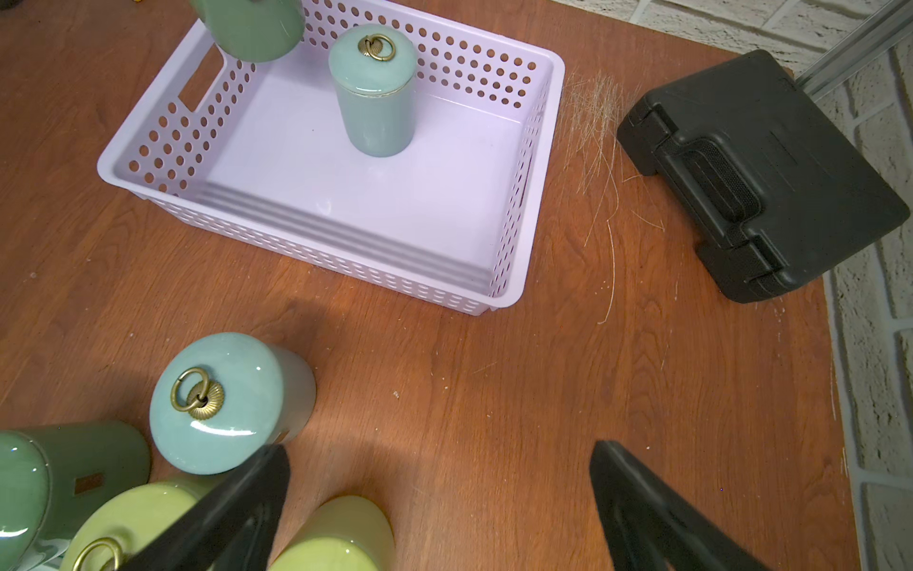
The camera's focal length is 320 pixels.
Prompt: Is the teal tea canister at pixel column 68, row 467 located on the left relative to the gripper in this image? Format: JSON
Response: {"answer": true}

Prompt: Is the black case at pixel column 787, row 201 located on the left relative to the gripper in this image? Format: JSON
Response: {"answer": false}

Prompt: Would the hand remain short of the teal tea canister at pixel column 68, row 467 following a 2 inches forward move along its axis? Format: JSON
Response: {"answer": true}

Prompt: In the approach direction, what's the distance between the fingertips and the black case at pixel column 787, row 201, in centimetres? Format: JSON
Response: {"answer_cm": 24.6}

